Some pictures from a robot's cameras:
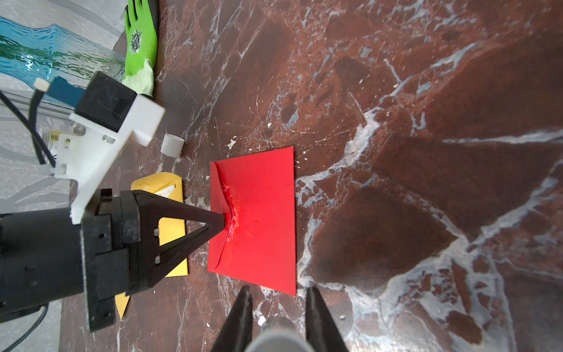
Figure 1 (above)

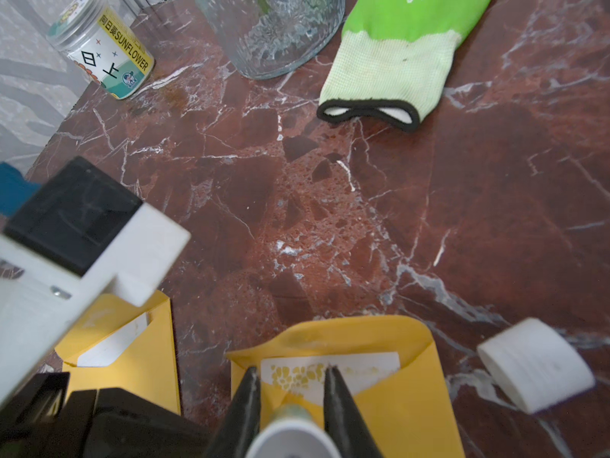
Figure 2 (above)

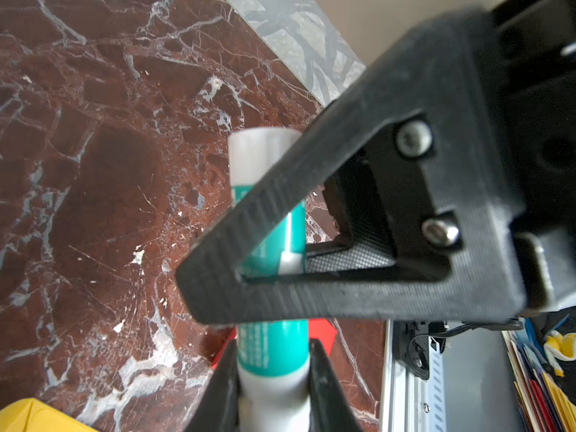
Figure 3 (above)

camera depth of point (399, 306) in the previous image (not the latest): 13.5 centimetres
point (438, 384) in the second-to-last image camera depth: 11.6 centimetres
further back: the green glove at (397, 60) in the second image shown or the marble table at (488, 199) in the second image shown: the green glove
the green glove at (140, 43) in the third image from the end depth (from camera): 37.2 centimetres
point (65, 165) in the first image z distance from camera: 14.3 centimetres
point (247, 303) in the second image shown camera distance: 16.4 centimetres
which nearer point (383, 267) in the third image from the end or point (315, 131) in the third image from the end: point (383, 267) in the third image from the end
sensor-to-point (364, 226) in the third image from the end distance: 14.5 centimetres
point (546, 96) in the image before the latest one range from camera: 15.2 centimetres
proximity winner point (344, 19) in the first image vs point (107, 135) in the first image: point (107, 135) in the first image
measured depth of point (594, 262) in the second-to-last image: 11.8 centimetres
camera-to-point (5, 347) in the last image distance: 13.5 centimetres
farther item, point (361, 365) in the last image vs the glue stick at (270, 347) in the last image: point (361, 365) in the last image
